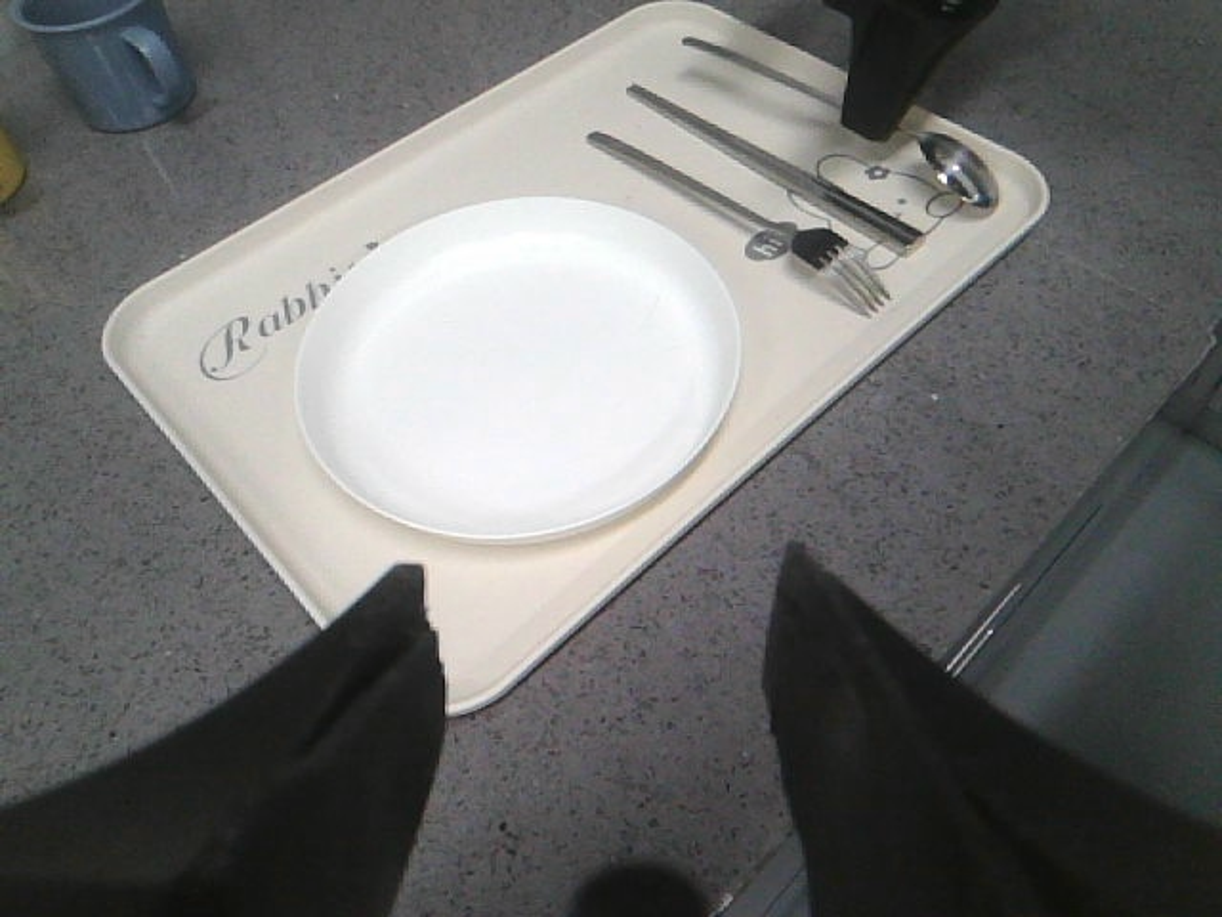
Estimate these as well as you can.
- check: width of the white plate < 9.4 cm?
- no
